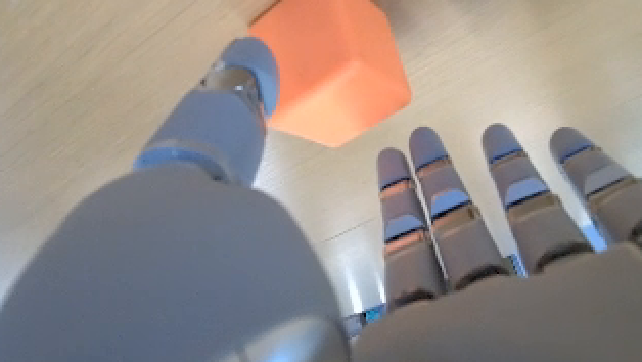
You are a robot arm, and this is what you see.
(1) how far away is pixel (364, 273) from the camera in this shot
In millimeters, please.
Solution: approximately 730 millimeters
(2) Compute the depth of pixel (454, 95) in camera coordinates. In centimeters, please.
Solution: approximately 26.9 centimeters
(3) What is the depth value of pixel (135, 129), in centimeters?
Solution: approximately 22.7 centimeters
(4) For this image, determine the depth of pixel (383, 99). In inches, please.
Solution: approximately 6.3 inches
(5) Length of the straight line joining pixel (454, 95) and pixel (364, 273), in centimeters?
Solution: approximately 49.6 centimeters
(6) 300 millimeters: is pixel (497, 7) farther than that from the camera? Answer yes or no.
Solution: no
